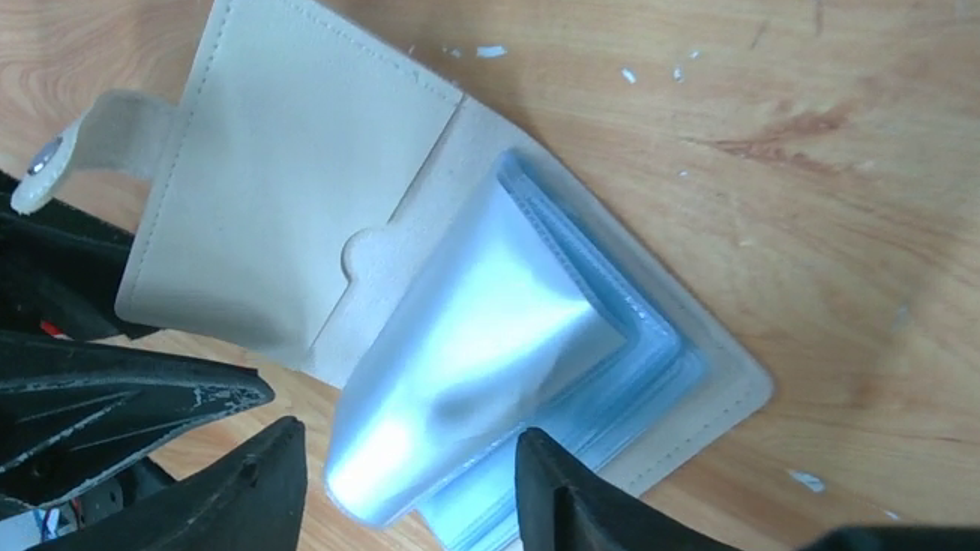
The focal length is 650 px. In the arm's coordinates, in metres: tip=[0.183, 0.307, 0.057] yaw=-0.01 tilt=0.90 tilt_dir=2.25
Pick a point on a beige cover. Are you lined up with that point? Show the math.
Beige cover: at (332, 149)
Spot straight below the gripper: (447, 417)
Offset right in the picture ≈ -0.032 m
Offset up in the picture ≈ 0.066 m
Picture right, in the arm's axes = (cos(yaw), sin(yaw)) = (cos(-0.01), sin(-0.01)) = (1.000, -0.010)
Picture up, in the arm's axes = (-sin(yaw), cos(yaw)) = (0.010, 1.000)
Move = offset right × picture right + offset up × picture up = -0.032 × (1.000, -0.010) + 0.066 × (0.010, 1.000) = (-0.031, 0.066) m
New position = tip + move = (0.183, 0.307) + (-0.031, 0.066) = (0.152, 0.373) m
Length of the move = √((-0.031)² + 0.066²) = 0.073 m
Lined up (within 0.02 m)? 0.073 ≥ 0.02, so no
